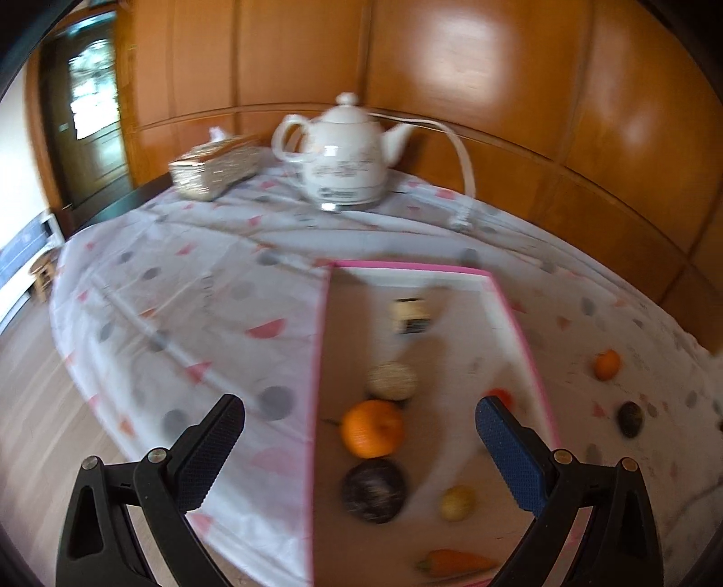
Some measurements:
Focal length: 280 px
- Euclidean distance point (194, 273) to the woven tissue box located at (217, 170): 272 millimetres
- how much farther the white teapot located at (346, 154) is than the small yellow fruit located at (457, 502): 222 millimetres
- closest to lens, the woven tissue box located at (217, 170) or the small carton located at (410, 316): The small carton
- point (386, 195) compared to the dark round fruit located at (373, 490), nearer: The dark round fruit located at (373, 490)
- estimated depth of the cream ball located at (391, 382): 195 millimetres
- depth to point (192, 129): 634 millimetres
